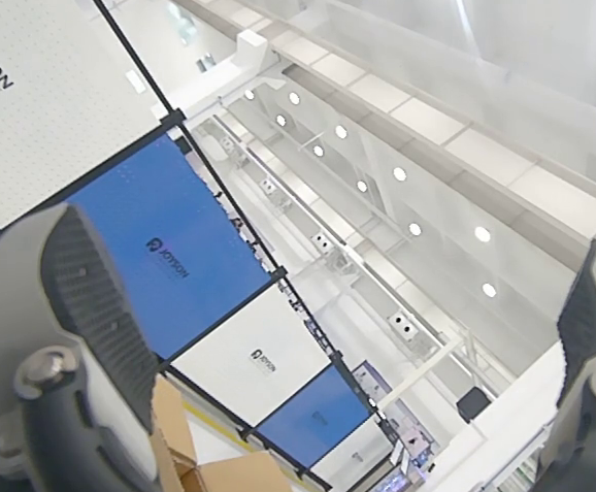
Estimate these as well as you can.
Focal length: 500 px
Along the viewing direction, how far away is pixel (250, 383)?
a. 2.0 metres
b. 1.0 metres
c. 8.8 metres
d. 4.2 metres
d
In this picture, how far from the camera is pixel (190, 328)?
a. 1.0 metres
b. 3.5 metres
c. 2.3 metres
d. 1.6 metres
b
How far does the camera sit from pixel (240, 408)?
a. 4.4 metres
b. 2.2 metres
a
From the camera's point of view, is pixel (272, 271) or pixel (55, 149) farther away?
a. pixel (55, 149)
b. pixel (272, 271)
b
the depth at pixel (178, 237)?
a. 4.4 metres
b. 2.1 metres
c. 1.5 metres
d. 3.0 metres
d
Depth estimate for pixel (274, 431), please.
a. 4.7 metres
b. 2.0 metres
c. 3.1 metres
a
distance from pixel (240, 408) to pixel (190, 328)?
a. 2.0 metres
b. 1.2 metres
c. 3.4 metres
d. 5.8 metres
b
